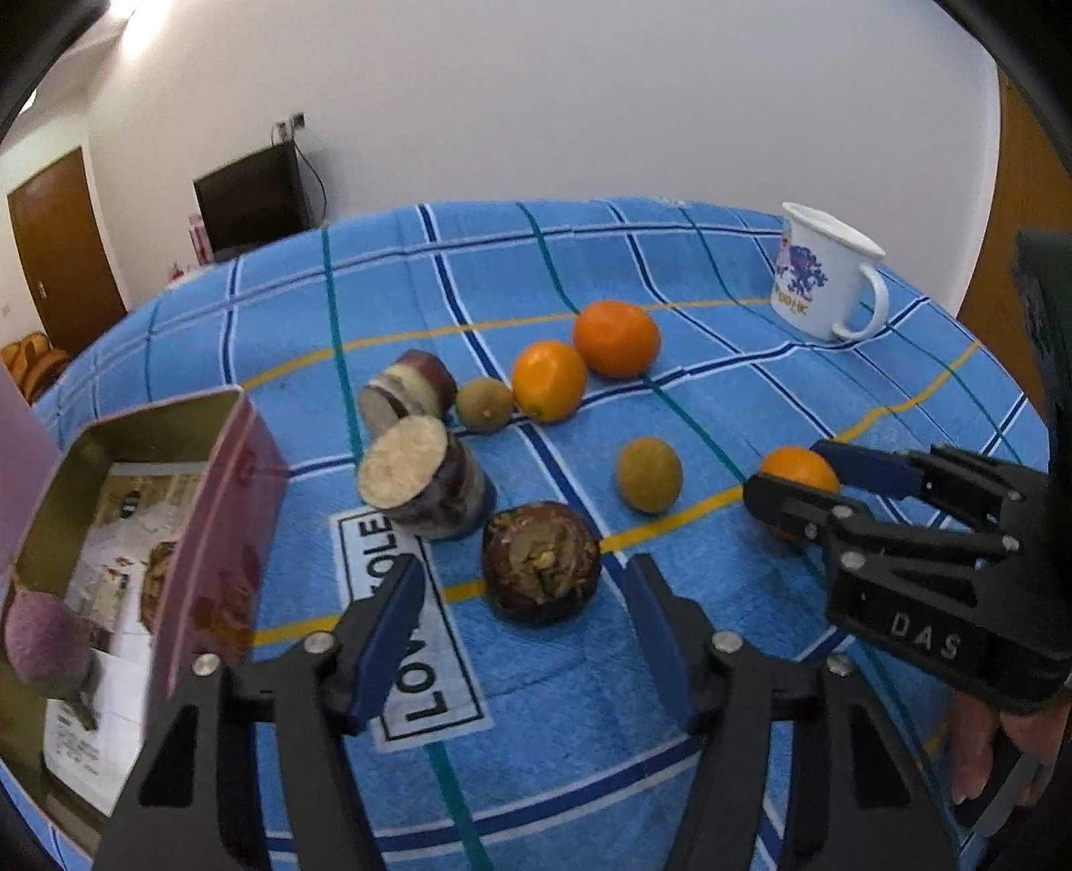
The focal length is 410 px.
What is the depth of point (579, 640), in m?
0.121
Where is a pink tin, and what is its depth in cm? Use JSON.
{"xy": [202, 530], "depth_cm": 10.1}
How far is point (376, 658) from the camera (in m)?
0.073
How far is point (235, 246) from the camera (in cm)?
136.8
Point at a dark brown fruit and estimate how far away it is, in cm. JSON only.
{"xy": [540, 561], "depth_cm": 11.4}
